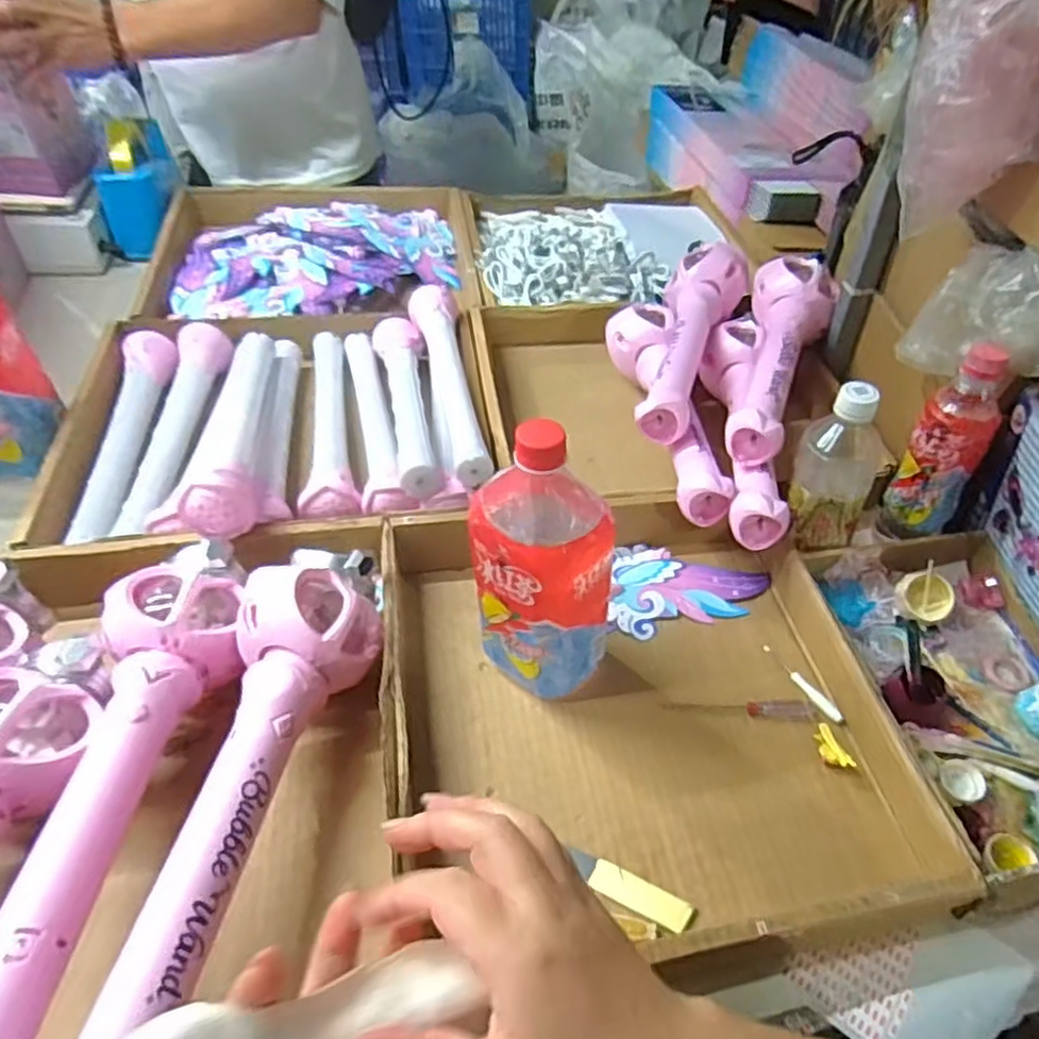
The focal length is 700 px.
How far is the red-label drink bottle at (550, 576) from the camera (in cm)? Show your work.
Edge pixels: (541, 417), (541, 700)
True size ≈ 19.7 cm
Size in pixels = 700 - 417 = 283 px
Depth = focal length · true size / size in pixels = 700 · 19.7 / 283 = 48.7 cm
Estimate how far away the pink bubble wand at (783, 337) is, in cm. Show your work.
Edge pixels: (800, 257), (760, 464)
True size ≈ 21.3 cm
Size in pixels = √((800 - 760)² + (464 - 257)²) = 211 px
Depth = focal length · true size / size in pixels = 700 · 21.3 / 211 = 70.7 cm
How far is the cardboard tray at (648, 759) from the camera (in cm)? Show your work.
Edge pixels: (389, 811), (948, 811)
True size ≈ 41.9 cm
Size in pixels = 948 - 389 = 559 px
Depth = focal length · true size / size in pixels = 700 · 41.9 / 559 = 52.5 cm
